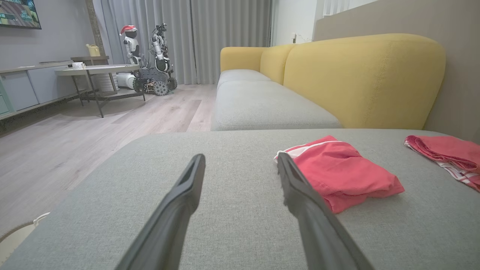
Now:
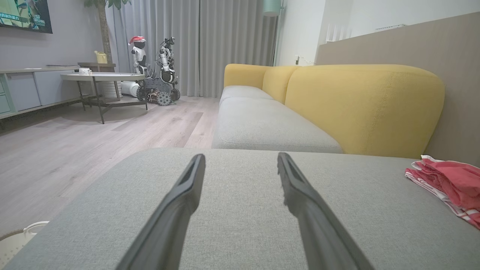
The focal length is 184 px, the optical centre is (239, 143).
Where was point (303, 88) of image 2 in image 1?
[300, 66]
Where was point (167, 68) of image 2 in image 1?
[161, 56]
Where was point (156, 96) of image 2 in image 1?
[153, 87]
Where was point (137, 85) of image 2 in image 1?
[133, 77]
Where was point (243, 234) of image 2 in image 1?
[241, 206]
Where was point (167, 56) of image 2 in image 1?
[160, 44]
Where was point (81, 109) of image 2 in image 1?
[79, 104]
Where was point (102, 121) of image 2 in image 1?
[102, 115]
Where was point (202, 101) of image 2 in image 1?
[200, 88]
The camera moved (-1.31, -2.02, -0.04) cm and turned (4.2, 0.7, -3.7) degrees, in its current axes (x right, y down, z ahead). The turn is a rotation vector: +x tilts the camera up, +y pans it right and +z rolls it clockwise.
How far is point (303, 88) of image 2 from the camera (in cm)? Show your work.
Same point in image 1: (300, 66)
Lens distortion: small
With the camera's turn undone = (300, 66) rotated by (-4.2, -0.7, 3.7) degrees = (300, 86)
Parallax in x = 300 − 303 = -3 px, too small to triangulate
Depth ≈ 134.6 cm
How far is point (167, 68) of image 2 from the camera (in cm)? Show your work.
Same point in image 1: (161, 56)
Lens distortion: small
With the camera's turn undone = (161, 56) rotated by (-4.2, -0.7, 3.7) degrees = (166, 67)
Parallax in x = 166 − 167 = -1 px, too small to triangulate
Depth ≈ 269.1 cm
